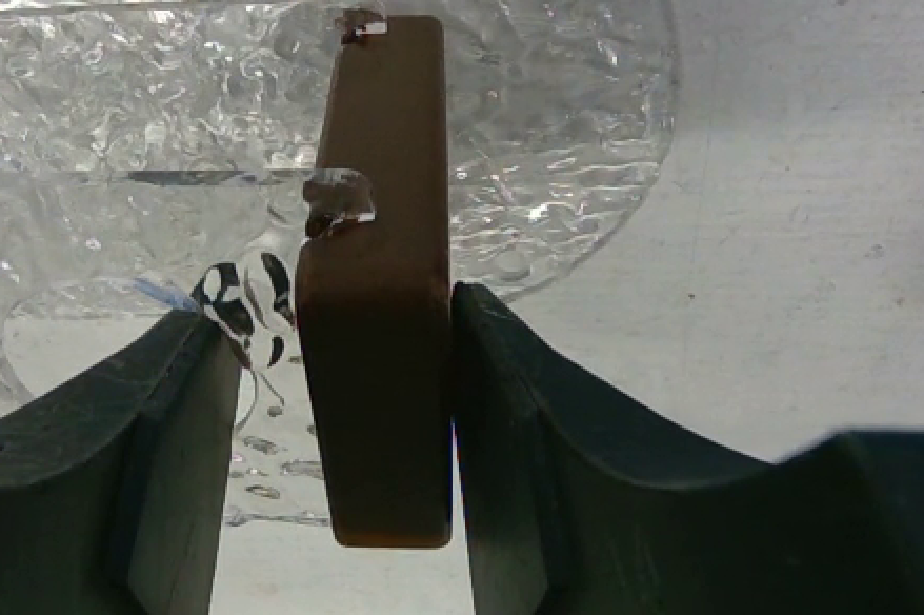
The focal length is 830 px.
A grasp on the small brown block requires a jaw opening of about 20 mm.
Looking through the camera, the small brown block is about 105 mm away.
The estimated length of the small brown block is 87 mm.
